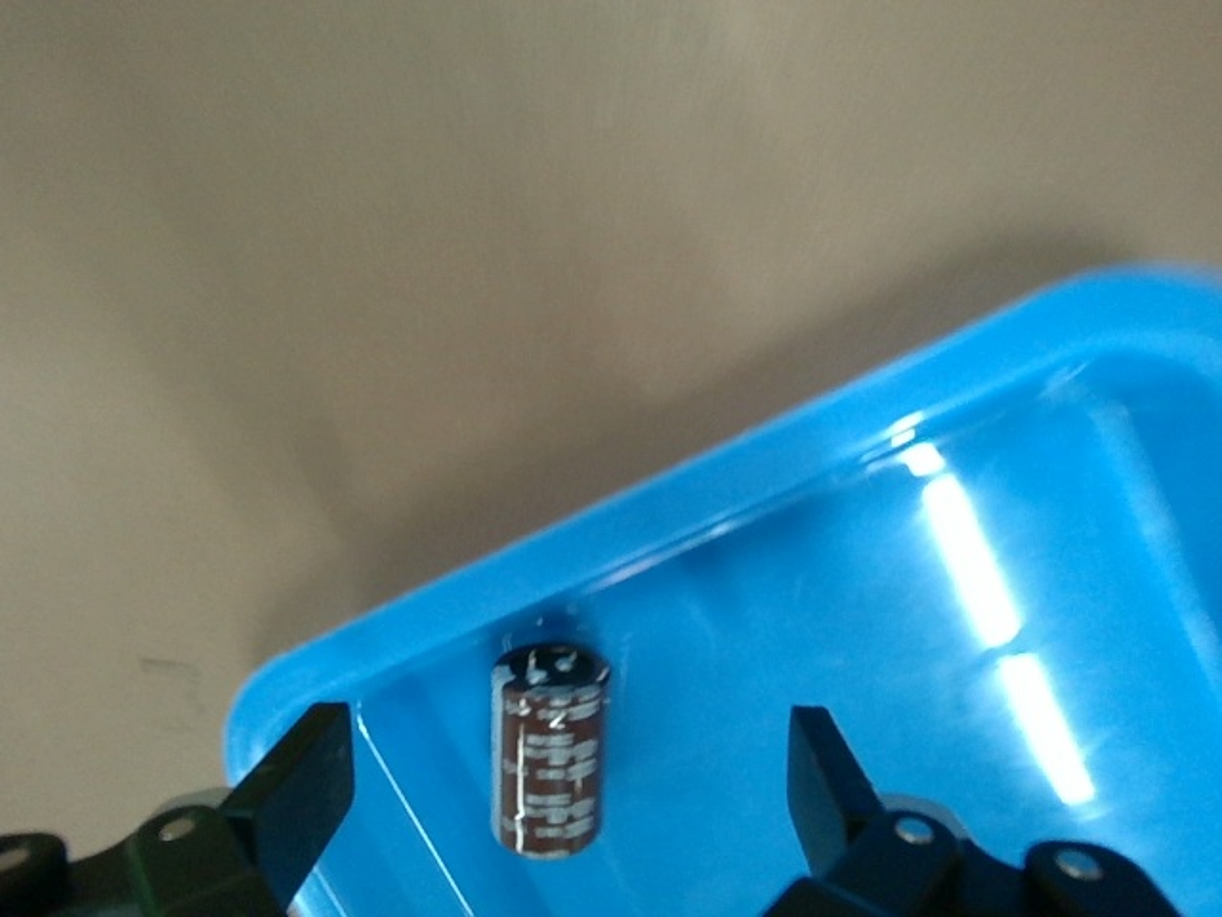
Question: The electrolytic capacitor at (554,747): how wide? Report lengths in cm.
Answer: 2.8 cm

Question: What's the span of the electrolytic capacitor at (554,747) along its longest direction? Report lengths in cm.
Answer: Somewhere around 5.5 cm.

Question: What's the length of the vector from the electrolytic capacitor at (554,747) to the tray at (804,631)? Report lengths in cm.
Answer: Best guess: 7.0 cm.

